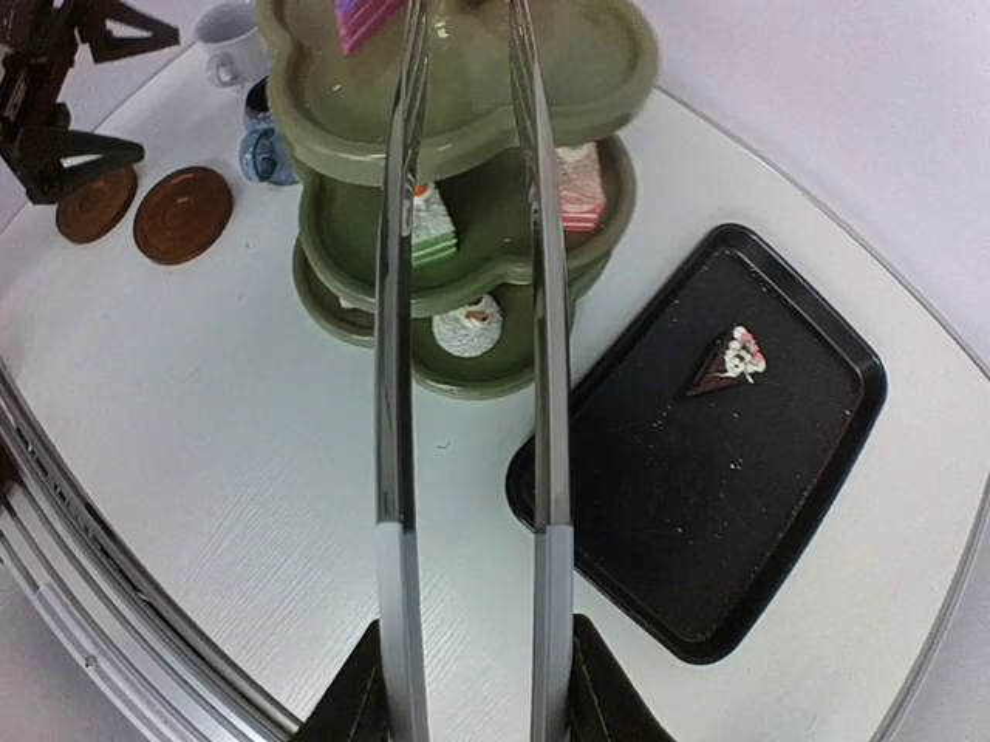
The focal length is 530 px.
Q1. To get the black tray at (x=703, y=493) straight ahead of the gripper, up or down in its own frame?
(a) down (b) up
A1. (a)

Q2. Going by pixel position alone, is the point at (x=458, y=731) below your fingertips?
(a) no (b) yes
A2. (b)

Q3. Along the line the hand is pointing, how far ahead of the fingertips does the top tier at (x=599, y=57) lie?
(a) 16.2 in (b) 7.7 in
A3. (b)

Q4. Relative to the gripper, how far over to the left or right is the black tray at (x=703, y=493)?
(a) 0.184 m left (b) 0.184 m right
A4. (b)

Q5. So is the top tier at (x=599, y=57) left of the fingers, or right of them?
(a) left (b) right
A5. (b)

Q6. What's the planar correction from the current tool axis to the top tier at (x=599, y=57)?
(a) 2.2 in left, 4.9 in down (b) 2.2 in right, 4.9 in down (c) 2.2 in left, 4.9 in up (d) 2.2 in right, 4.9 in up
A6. (d)

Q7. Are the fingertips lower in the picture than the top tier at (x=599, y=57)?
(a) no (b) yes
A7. (b)

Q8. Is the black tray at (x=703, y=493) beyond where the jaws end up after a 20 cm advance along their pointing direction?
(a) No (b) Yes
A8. (b)

